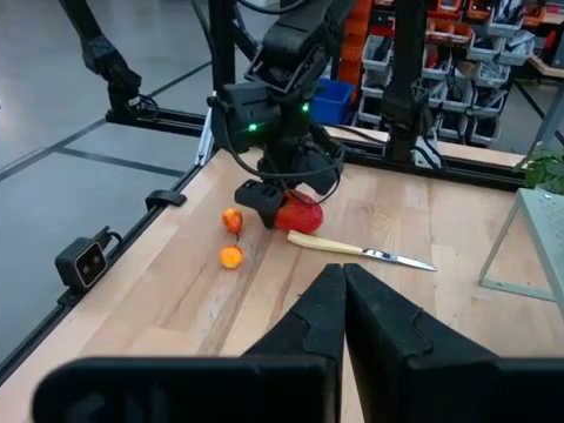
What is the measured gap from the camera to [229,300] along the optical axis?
469mm

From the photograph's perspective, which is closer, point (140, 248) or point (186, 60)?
point (140, 248)

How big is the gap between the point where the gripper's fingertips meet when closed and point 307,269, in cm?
41.4

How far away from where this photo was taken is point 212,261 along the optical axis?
522 mm

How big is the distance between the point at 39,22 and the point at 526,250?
610.9 cm

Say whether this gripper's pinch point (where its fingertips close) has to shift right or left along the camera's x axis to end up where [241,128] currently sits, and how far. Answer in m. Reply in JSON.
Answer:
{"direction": "left", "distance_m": 0.061}

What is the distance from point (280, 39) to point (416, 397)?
1.464ft

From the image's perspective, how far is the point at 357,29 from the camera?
8.082 ft

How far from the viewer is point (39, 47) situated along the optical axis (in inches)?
163.05

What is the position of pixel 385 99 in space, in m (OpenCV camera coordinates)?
(0.186, -0.200, 0.671)

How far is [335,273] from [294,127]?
405mm

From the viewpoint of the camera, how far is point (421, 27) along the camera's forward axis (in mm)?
580

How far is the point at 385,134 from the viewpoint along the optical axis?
2.816ft

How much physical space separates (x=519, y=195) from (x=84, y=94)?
3.497m

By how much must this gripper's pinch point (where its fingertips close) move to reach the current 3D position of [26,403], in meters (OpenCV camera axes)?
(-0.254, 0.160, 0.255)

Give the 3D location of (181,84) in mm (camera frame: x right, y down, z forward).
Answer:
(-891, -1137, 3450)

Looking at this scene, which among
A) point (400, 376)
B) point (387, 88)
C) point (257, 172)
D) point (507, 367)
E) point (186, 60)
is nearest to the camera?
point (507, 367)

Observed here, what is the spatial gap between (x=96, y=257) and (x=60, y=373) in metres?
0.485

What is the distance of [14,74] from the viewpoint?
3479 mm

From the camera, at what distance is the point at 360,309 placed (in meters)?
0.080

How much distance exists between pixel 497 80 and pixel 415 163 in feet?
5.494

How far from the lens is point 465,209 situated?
2.133 feet

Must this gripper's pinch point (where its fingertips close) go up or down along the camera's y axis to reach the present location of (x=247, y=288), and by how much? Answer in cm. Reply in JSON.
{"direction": "down", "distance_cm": 7.8}

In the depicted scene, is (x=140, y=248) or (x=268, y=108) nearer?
(x=268, y=108)

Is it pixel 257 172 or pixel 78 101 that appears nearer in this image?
pixel 257 172

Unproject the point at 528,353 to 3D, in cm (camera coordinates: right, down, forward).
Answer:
(28.5, 16.4, 42.0)

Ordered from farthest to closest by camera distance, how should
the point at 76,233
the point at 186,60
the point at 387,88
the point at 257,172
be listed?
the point at 186,60 → the point at 76,233 → the point at 387,88 → the point at 257,172
